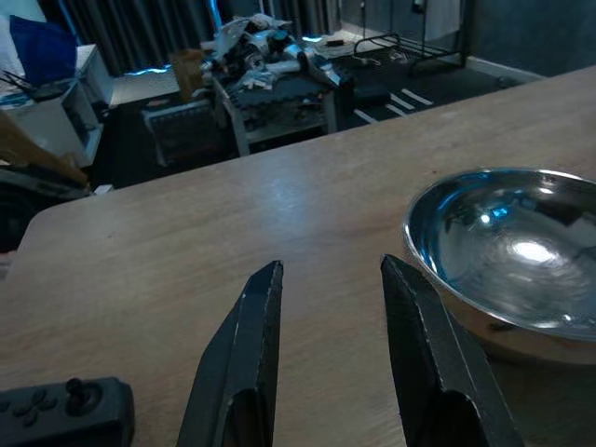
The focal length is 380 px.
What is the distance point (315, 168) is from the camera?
0.453 meters

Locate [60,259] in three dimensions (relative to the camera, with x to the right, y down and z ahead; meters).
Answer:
(-0.239, 0.036, 0.374)

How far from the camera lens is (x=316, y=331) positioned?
0.842ft

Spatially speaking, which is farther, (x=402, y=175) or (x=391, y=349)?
(x=402, y=175)

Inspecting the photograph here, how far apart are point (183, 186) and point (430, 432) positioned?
431 mm

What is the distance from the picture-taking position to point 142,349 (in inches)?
10.57

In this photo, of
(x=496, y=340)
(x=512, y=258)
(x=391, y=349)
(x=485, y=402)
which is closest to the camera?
(x=485, y=402)

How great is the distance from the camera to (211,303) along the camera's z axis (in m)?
0.297

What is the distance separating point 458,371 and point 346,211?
1.004 feet

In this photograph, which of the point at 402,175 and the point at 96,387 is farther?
the point at 402,175

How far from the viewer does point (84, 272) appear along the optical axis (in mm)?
352

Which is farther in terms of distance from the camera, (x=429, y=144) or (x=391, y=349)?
(x=429, y=144)

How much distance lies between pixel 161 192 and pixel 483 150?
0.380 m

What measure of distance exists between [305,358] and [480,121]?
41.3 centimetres

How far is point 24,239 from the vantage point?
1.356 ft

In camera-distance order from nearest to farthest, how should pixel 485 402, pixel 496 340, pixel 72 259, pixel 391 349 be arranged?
pixel 485 402 < pixel 391 349 < pixel 496 340 < pixel 72 259

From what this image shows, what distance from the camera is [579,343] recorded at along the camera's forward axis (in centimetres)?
17.5

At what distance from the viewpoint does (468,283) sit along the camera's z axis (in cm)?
25.7

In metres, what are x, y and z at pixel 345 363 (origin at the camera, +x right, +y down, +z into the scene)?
(0.026, 0.086, 0.233)

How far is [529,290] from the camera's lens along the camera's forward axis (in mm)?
247

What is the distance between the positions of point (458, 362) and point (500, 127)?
1.599 ft

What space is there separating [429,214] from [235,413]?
23.9 centimetres

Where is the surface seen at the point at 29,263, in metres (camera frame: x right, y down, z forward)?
(-0.270, 0.040, 0.375)
